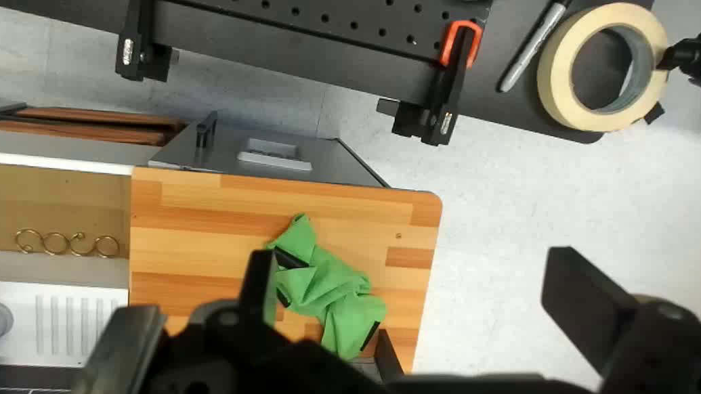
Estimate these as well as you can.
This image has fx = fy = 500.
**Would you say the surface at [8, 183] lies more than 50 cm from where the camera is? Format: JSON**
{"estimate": true}

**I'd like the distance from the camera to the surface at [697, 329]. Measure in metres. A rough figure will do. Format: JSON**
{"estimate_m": 0.11}

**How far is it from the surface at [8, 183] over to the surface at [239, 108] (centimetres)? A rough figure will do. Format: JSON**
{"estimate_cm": 58}

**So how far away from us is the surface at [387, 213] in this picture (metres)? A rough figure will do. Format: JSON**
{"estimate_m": 0.66}

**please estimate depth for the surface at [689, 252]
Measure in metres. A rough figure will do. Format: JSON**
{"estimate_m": 1.51}

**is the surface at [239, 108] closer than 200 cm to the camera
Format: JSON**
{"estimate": true}

